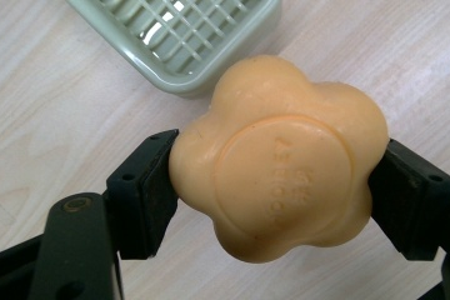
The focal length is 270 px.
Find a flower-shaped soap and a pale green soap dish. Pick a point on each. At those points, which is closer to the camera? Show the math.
Flower-shaped soap: at (276, 156), depth ~ 7.2 cm
Pale green soap dish: at (180, 39), depth ~ 15.9 cm
Comparison: 7.2 < 15.9
Closer: flower-shaped soap
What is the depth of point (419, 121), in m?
0.166
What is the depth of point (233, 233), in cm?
8.0
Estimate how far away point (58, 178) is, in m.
0.177
